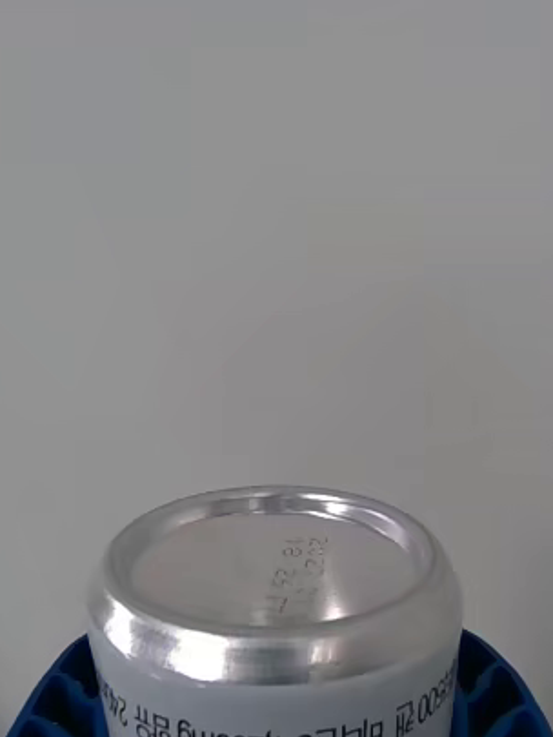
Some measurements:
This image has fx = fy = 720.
I'd like to know which is nearer the camera: pixel (175, 137) or pixel (275, 31).
Pixel (275, 31) sits closer.

How far is pixel (372, 413) from where the picture was taken?
I'd say 27.1 centimeters.

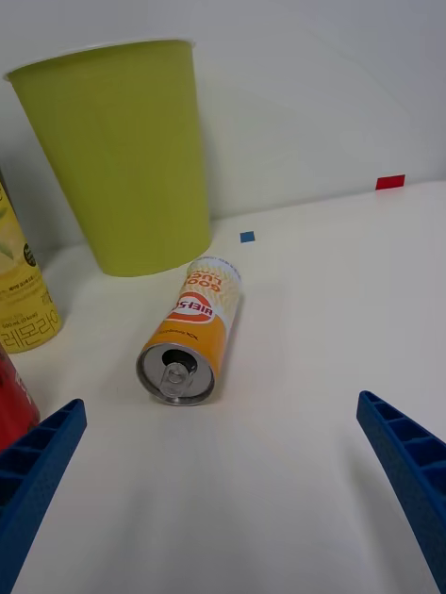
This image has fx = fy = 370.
I'd like to know which is nearer the camera: pixel (119, 285) or pixel (38, 61).
Pixel (38, 61) sits closer.

How far is pixel (135, 313) from where the picture was taken?
I'd say 36.8 centimeters.

